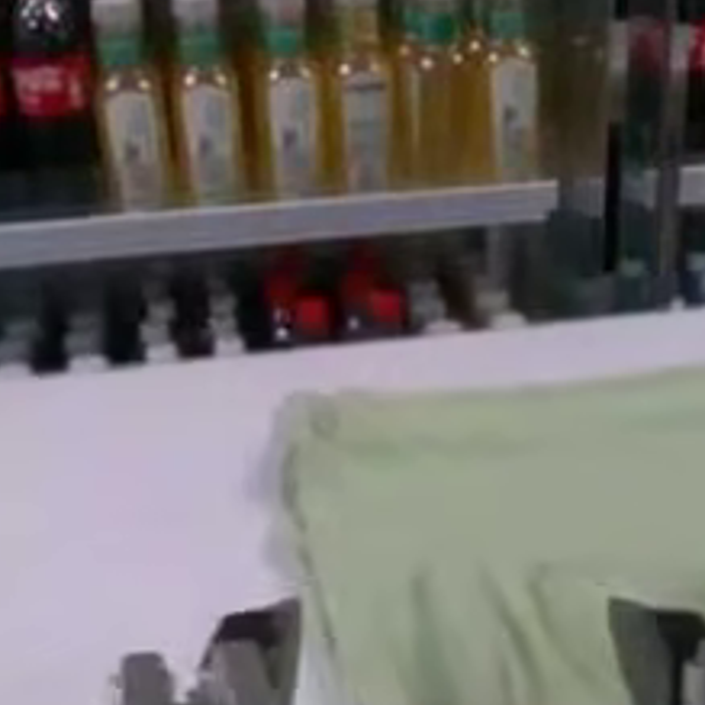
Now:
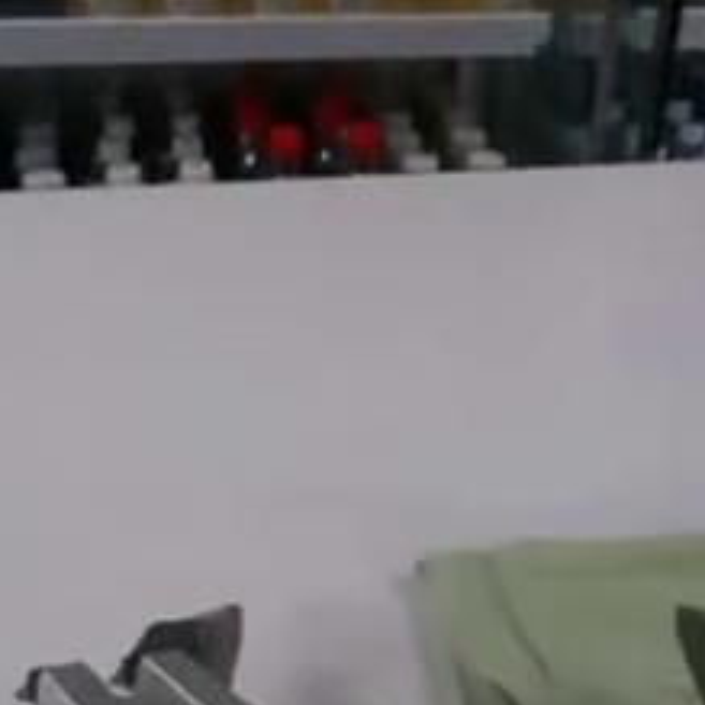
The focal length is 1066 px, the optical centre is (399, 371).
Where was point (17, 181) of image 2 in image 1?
[64, 365]
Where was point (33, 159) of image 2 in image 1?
[79, 344]
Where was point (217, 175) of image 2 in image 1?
[248, 348]
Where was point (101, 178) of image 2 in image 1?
[141, 357]
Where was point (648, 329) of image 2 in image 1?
[575, 476]
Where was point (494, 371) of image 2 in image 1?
[418, 522]
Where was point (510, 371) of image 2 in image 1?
[433, 521]
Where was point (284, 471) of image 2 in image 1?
[207, 623]
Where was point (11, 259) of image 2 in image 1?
out of view
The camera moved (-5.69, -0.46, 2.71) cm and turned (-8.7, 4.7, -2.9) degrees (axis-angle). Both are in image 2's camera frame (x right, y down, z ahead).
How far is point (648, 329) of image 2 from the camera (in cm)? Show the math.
Same point in image 1: (575, 476)
Lens distortion: small
Without the rotation = (575, 476) rotated by (8.7, -4.7, 2.9) degrees = (484, 320)
Shift in x = 484 - 648 = -164 px
Pixels from centre = 484 - 399 = 85 px
Depth = (focal length * move right - pixels from centre * move ahead) / shift = (1066 * (-5.69) - 85 * 2.71) / (-164) = (-6065.54 - 230.35) / (-164) = -6295.89 / (-164) = 38.4 cm
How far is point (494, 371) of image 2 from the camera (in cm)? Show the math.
Same point in image 1: (418, 522)
Lens distortion: small
Without the rotation = (418, 522) rotated by (8.7, -4.7, 2.9) degrees = (327, 358)
Shift in x = 327 - 494 = -167 px
Pixels from centre = 327 - 399 = -72 px
Depth = (focal length * move right - pixels from centre * move ahead) / shift = (1066 * (-5.69) - (-72) * 2.71) / (-167) = (-6065.54 - (-195.12)) / (-167) = -5870.42 / (-167) = 35.2 cm
